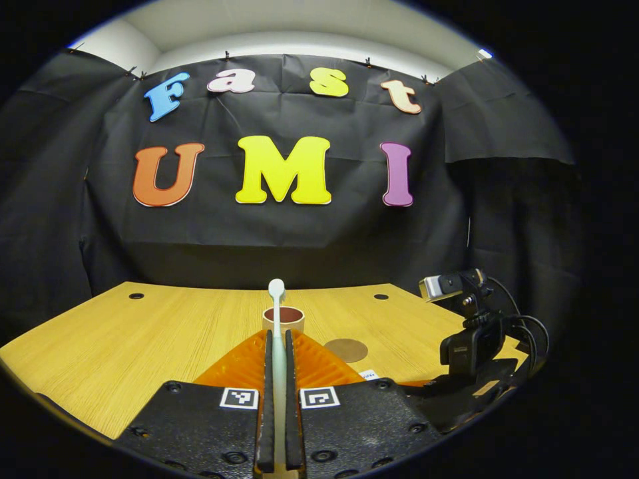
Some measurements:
For this image, determine the depth of point <317, 146>.

71.5 centimetres

How far apart are point <206, 126> and point <315, 107> in real space, point to point?

44.1 centimetres

Give me the range from the camera to point <315, 107>.

71.4 centimetres

Give me the range from the camera to point <206, 126>.

61.6 centimetres

How far away from the viewer does point <134, 225> sit?

52.6 centimetres

So how far away from us is point <149, 178> in this picture?

54.9 centimetres

Please tell me the depth of point <151, 319> as seen from the camera.

33.5 centimetres

